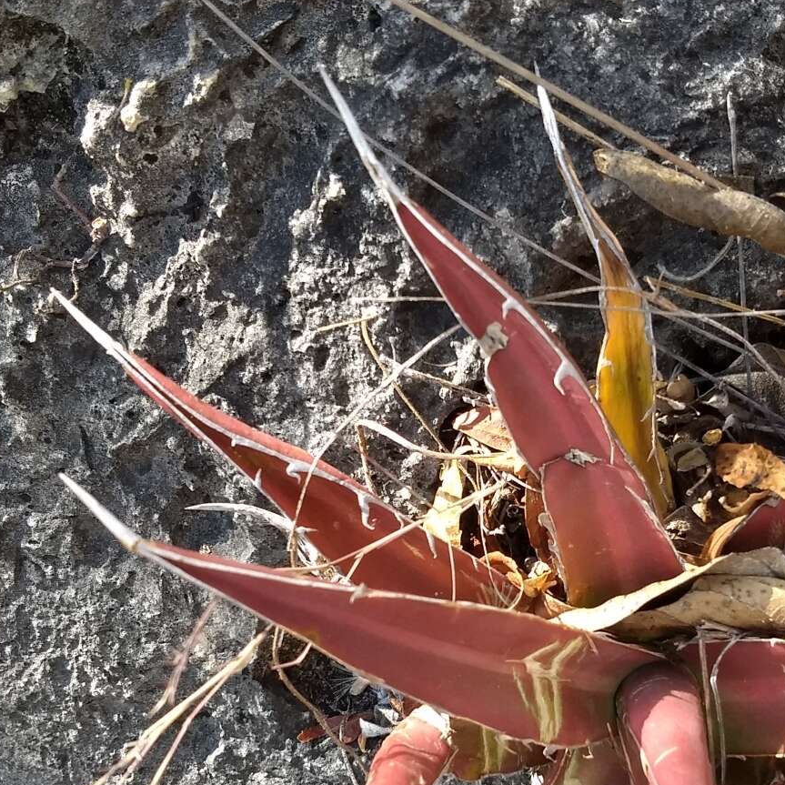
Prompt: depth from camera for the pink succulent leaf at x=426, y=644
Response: 33.2 cm.

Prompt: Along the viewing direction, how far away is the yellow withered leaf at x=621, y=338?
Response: 37.7 cm.

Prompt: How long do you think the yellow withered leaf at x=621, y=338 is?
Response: 10.6 cm.

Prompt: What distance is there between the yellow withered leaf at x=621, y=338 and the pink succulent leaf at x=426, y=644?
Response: 9.5 cm.

